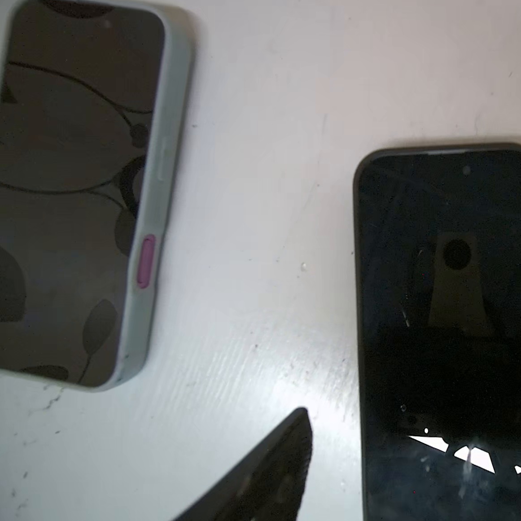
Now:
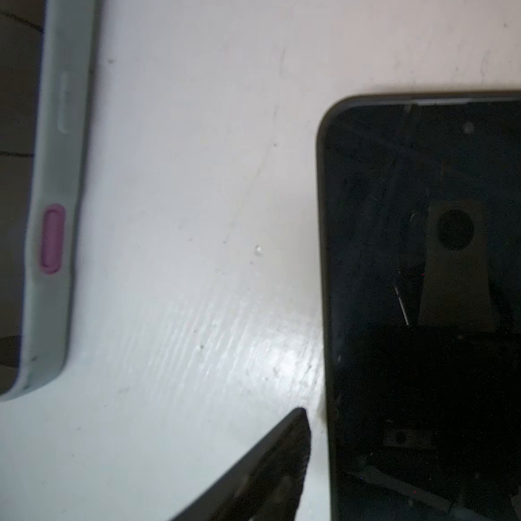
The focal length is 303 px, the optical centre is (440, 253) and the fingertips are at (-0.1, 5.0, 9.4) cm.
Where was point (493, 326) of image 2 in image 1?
[486, 330]
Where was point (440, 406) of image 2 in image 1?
[447, 391]
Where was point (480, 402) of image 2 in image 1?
[479, 388]
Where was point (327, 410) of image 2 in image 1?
[358, 396]
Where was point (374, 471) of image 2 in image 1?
[394, 446]
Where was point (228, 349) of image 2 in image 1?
[277, 347]
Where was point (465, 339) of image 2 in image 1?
[465, 340]
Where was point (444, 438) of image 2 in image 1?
[449, 419]
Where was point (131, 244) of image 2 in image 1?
[203, 264]
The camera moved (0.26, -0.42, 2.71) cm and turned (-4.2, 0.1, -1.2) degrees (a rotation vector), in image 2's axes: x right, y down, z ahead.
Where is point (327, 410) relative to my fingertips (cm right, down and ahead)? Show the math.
Match in image 1: (358, 396)
Lens distortion: small
Without the rotation = (358, 396) rotated by (4.2, -0.1, 1.2) degrees = (357, 368)
Parallax in y = 368 − 410 = -42 px
Pixels from centre = 368 − 253 = 115 px
Depth = (focal length × move down − pixels from centre × move ahead) ÷ parallax = (303 × (-0.42) − 115 × 2.71) ÷ (-42) = (-127.26 − 311.65) ÷ (-42) = -438.91 ÷ (-42) = 10.5 cm
Right of the camera ≈ -4.0 cm
Down from the camera ≈ 5.1 cm
From the fingertips = (right, down, depth) − fingertips = (-4.0, 5.1, 10.5) − (-0.1, 5.0, 9.4) = (-3.9, 0.1, 1.1) cm
Is that point where the fingertips would close? maybe
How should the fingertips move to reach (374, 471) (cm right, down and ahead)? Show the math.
Match in image 1: (394, 446)
Lens distortion: small
Without the rotation = (394, 446) rotated by (4.2, -0.1, 1.2) degrees = (392, 415)
Parallax in y = 415 − 471 = -56 px
Pixels from centre = 415 − 253 = 162 px
Depth = (focal length × move down − pixels from centre × move ahead) ÷ parallax = (303 × (-0.42) − 162 × 2.71) ÷ (-56) = (-127.26 − 439.02) ÷ (-56) = -566.28 ÷ (-56) = 10.1 cm
Right of the camera ≈ -2.3 cm
Down from the camera ≈ 6.8 cm
From the fingertips = (right, down, depth) − fingertips = (-2.3, 6.8, 10.1) − (-0.1, 5.0, 9.4) = (-2.2, 1.8, 0.7) cm
Is that point where the fingertips would close? no
